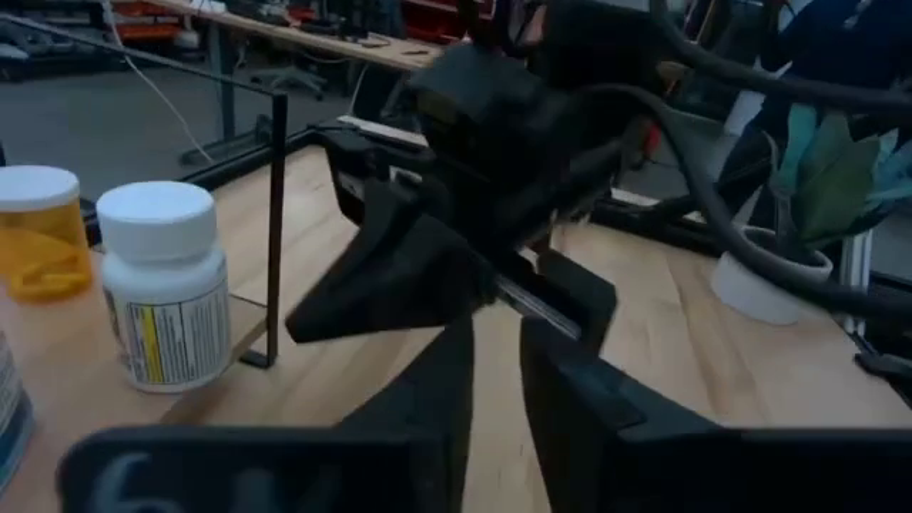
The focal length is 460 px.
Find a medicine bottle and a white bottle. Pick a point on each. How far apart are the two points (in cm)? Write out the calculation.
Medicine bottle: pixel (46, 264), depth ≈ 24.9 cm
White bottle: pixel (163, 268), depth ≈ 19.8 cm
Gap across the image ≈ 9.7 cm
Depth gap = 24.9 - 19.8 = 5.1 cm
Distance = √(gap across the image² + depth gap²) = √(9.7² + 5.1²) = 11.0 cm
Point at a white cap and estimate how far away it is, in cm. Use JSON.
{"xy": [157, 214], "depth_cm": 18.8}
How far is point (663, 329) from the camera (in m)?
0.455
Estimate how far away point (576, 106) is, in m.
0.205
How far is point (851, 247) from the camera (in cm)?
56.0
